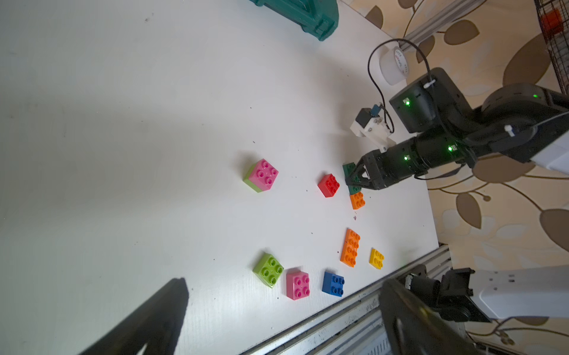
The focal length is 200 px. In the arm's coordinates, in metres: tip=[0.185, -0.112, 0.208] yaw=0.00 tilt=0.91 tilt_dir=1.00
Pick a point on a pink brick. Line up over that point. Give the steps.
Pink brick: at (297, 279)
Where the gripper would land: (194, 254)
Offset right in the image ≈ 0.149 m
Offset up in the image ≈ -0.040 m
Image right, in the arm's axes = (cos(yaw), sin(yaw)) = (cos(0.00), sin(0.00)) = (1.000, 0.000)
Image up, in the arm's axes = (-sin(yaw), cos(yaw)) = (0.000, 1.000)
Move = offset right * image right + offset up * image up = 0.149 * (1.000, 0.000) + (-0.040) * (0.000, 1.000) = (0.149, -0.040) m
New position = tip + move = (0.185, -0.112) + (0.149, -0.040) = (0.334, -0.152) m
Length of the move = sqrt(0.149^2 + (-0.040)^2) = 0.154 m
Lined up before the move (within 0.02 m)? 0.154 >= 0.02, so no
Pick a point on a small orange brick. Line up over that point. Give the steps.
Small orange brick: at (352, 238)
Where the gripper would land: (194, 254)
Offset right in the image ≈ 0.299 m
Offset up in the image ≈ 0.014 m
Image right, in the arm's axes = (cos(yaw), sin(yaw)) = (cos(0.00), sin(0.00)) = (1.000, 0.000)
Image up, in the arm's axes = (-sin(yaw), cos(yaw)) = (0.000, 1.000)
Move = offset right * image right + offset up * image up = 0.299 * (1.000, 0.000) + 0.014 * (0.000, 1.000) = (0.299, 0.014) m
New position = tip + move = (0.185, -0.112) + (0.299, 0.014) = (0.484, -0.098) m
Length of the move = sqrt(0.299^2 + 0.014^2) = 0.299 m
Lined up before the move (within 0.02 m)? 0.299 >= 0.02, so no
